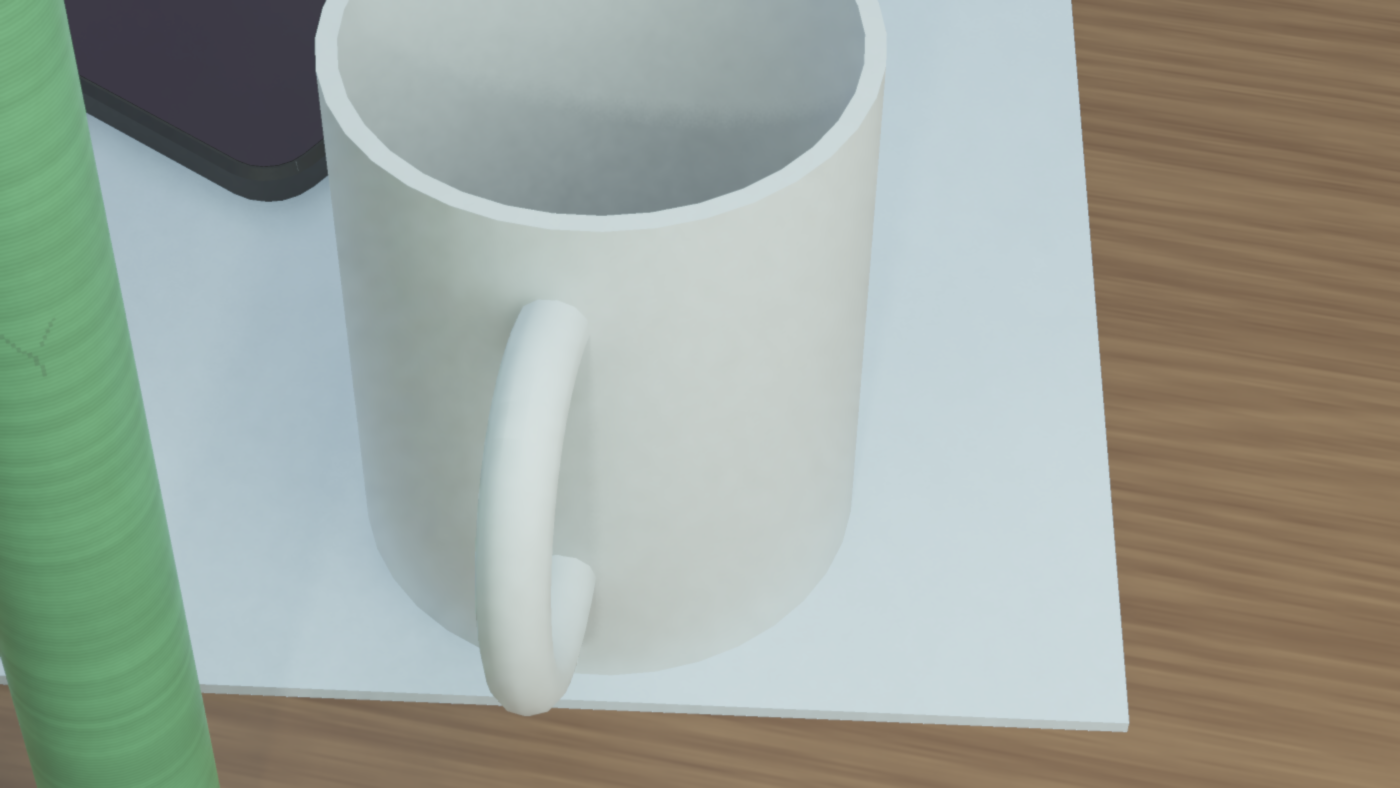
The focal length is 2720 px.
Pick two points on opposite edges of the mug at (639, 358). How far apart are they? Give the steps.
Actual span: about 7.6 cm
Endpoints: (350, 358), (862, 358)
Span in the image = 862 - 350 = 512 px
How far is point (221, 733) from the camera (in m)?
0.413
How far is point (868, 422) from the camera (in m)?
0.457
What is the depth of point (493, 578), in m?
0.350
